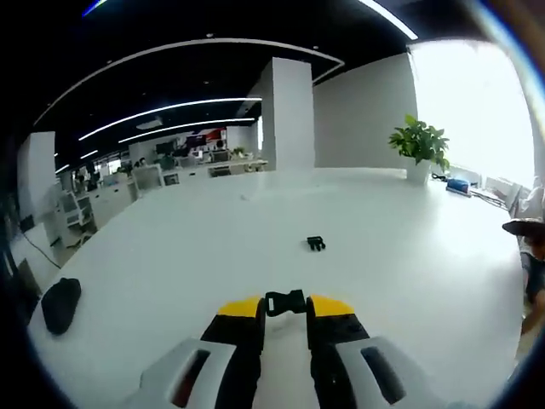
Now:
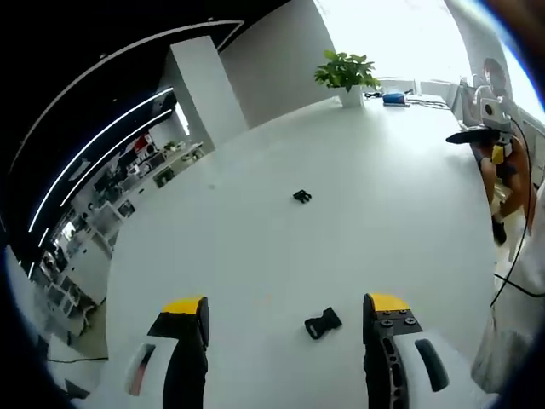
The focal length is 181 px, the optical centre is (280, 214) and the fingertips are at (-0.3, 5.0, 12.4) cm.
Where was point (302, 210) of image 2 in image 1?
[309, 257]
